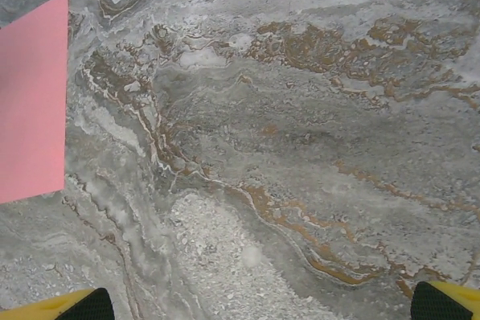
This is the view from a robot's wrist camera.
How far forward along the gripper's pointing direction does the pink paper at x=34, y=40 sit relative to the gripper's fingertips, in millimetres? Around 264 mm to go.
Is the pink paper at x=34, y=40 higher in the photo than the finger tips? Yes.
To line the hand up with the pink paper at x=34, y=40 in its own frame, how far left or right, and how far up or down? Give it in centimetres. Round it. Move 22 cm left and 7 cm up.
